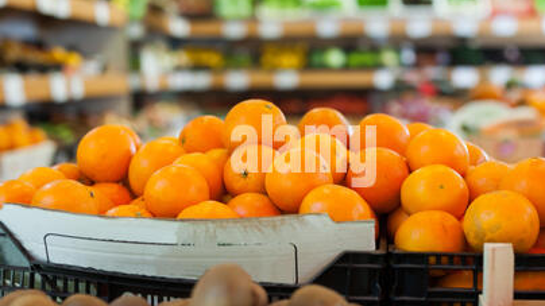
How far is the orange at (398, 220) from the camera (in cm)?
120.4
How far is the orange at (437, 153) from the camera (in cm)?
122.8
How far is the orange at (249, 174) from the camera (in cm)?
121.7
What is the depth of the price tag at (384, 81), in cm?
558.2
